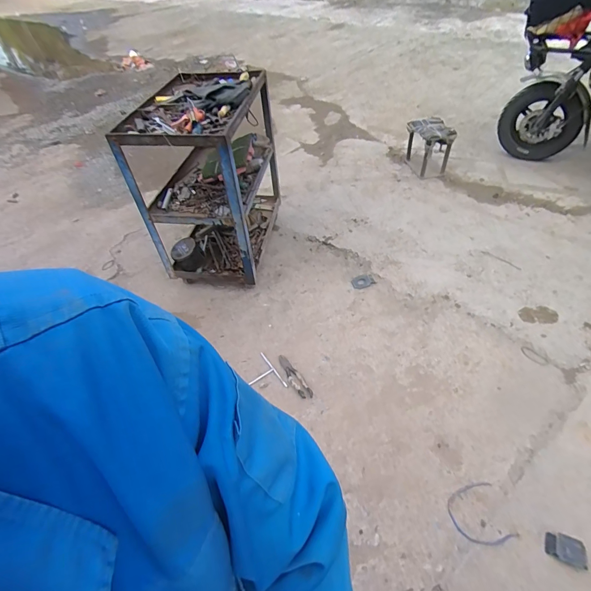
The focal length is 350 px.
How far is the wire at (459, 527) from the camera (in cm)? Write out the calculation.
Edges: (465, 485), (497, 546)
Physical size ≈ 17.9 cm
Size in pixels = √((497 − 465)² + (546 − 485)²) = 69 px
Distance = focal length × physical size / size in pixels = 350 × 17.9 / 69 = 90.8 cm
